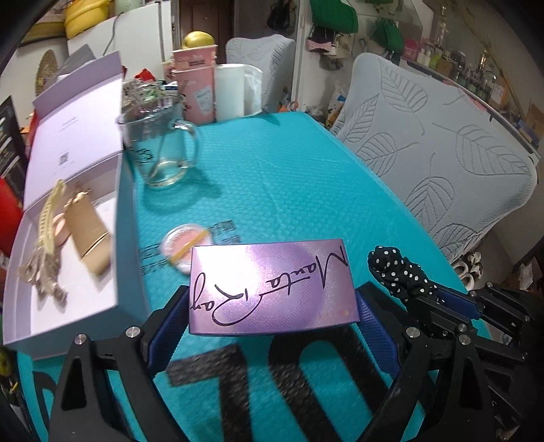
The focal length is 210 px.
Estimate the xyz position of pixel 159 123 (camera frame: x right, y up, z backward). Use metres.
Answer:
(-0.122, 0.117, -0.183)

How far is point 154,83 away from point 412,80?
0.615 metres

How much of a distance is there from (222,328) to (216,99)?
1.326 ft

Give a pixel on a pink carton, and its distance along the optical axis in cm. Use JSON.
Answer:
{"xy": [196, 88], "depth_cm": 30.4}

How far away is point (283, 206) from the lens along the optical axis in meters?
0.240

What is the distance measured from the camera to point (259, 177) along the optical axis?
269 mm

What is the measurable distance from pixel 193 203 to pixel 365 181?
237 millimetres

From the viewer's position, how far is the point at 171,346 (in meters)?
0.076

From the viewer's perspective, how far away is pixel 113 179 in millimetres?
232

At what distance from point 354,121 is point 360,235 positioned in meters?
0.310

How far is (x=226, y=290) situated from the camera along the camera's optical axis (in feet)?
0.332

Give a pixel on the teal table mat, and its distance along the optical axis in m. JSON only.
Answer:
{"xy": [289, 190], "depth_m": 0.257}

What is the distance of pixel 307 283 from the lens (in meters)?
0.104

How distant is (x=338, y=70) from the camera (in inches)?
59.21

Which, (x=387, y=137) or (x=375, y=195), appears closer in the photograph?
(x=375, y=195)

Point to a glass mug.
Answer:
[163,150]

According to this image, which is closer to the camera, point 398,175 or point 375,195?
point 375,195

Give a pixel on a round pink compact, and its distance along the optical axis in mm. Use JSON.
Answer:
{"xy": [185, 247], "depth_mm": 190}

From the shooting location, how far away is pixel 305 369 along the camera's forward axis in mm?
138

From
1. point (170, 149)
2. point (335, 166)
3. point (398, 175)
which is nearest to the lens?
point (170, 149)

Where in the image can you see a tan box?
(88, 235)

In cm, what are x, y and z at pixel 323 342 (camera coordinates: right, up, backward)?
(4.4, -9.3, -15.2)

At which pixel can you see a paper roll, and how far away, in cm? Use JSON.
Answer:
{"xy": [231, 90], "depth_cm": 32.9}
